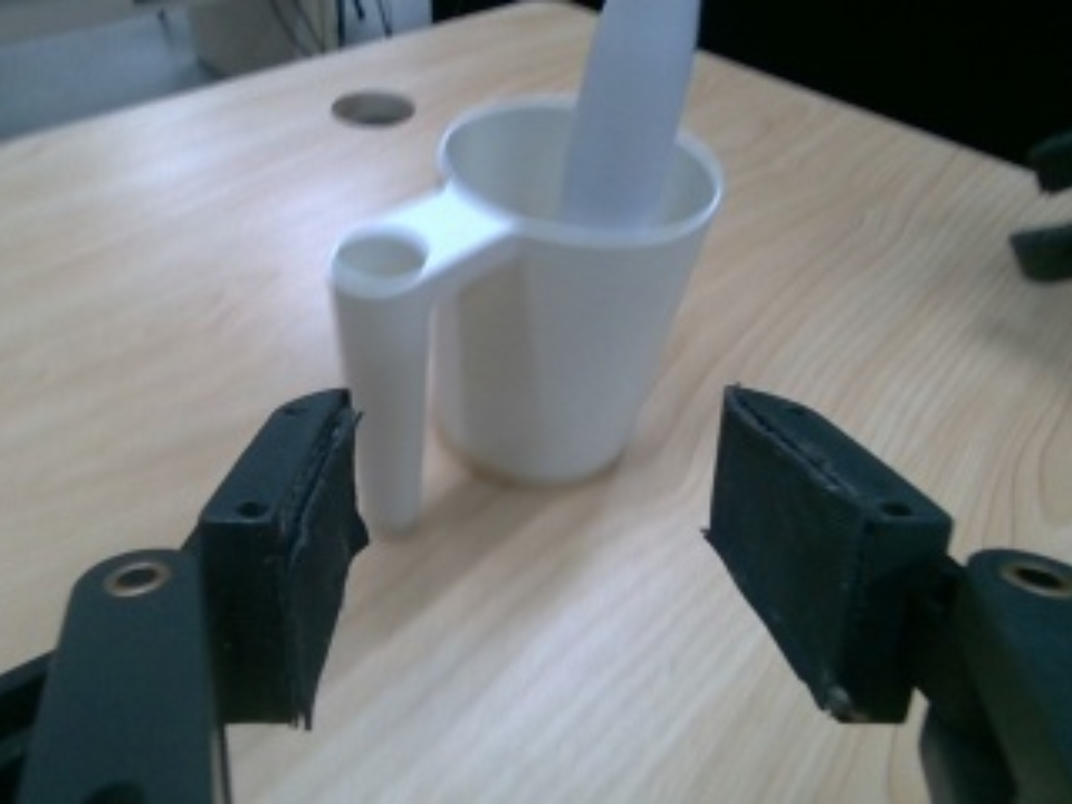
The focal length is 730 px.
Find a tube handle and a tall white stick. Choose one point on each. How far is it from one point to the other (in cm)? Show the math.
Tube handle: pixel (390, 376), depth ≈ 17.3 cm
Tall white stick: pixel (628, 108), depth ≈ 17.2 cm
Gap across the image ≈ 8.5 cm
Depth gap = 17.3 - 17.2 = 0.1 cm
Distance = √(gap across the image² + depth gap²) = √(8.5² + 0.1²) = 8.5 cm
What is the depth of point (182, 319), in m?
0.287
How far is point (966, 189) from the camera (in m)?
0.398
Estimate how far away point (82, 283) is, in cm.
30.0
